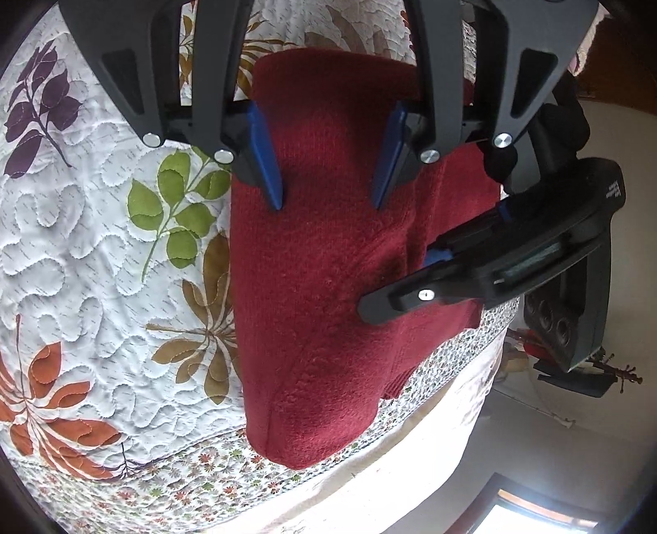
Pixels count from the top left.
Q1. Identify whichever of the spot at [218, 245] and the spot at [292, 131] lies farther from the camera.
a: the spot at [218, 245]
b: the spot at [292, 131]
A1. a

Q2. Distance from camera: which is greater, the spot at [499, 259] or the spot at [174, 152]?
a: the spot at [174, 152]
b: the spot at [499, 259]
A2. a

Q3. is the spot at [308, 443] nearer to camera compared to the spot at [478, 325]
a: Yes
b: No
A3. a

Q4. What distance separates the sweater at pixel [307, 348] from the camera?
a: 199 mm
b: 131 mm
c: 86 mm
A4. b

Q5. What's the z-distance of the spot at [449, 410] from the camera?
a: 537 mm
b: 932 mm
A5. a

